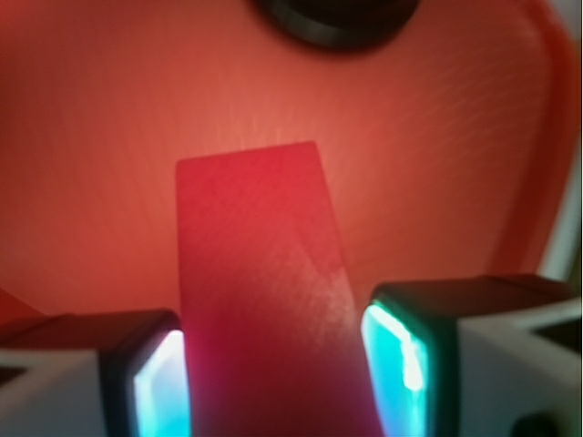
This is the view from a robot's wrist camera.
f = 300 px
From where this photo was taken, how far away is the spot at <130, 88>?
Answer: I'd say 16.1cm.
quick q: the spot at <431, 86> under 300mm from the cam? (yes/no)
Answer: Yes
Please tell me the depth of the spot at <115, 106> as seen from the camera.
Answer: The spot at <115, 106> sits about 15.9cm away.
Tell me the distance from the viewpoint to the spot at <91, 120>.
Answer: It's about 15.7cm away.
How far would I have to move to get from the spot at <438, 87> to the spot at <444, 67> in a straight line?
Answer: Estimated: 1.5cm.
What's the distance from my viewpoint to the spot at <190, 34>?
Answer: Approximately 16.6cm.
